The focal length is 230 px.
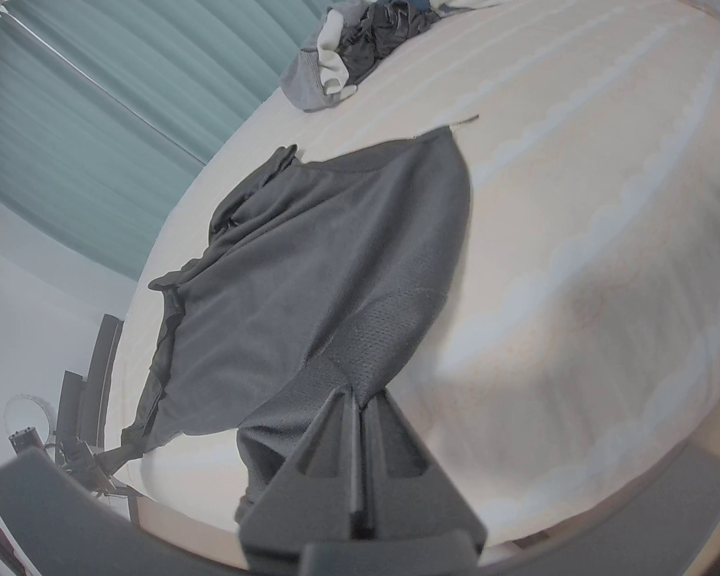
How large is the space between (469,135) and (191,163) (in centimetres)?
188.2

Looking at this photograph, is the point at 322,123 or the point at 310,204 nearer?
the point at 310,204

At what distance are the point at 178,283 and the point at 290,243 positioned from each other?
0.779ft

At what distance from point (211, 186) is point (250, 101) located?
101.4 centimetres

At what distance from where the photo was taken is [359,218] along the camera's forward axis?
0.166 m

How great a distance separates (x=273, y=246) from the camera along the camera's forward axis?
20.4 centimetres

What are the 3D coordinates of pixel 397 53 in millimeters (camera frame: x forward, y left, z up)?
(286, -69, 397)

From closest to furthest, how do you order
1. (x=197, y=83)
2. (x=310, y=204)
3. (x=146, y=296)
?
(x=310, y=204), (x=146, y=296), (x=197, y=83)

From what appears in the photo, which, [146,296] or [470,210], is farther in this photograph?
[146,296]

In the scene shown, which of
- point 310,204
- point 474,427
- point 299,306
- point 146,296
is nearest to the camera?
point 474,427

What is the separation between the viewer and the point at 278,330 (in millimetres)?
170

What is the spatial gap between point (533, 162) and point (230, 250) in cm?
28.7

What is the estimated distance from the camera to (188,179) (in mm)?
1383

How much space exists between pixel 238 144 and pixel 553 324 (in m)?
0.944

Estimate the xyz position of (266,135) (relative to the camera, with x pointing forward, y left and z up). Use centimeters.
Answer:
(47.7, 22.8, 36.8)

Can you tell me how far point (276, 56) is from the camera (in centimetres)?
94.3

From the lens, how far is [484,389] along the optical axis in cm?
9.4

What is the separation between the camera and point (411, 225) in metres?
0.140

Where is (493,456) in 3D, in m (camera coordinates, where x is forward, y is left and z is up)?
(0.082, -0.057, -0.073)

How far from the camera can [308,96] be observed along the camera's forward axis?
0.311 metres

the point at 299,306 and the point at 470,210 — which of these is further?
the point at 299,306

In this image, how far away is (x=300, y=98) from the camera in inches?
12.89

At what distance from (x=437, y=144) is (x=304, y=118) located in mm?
336
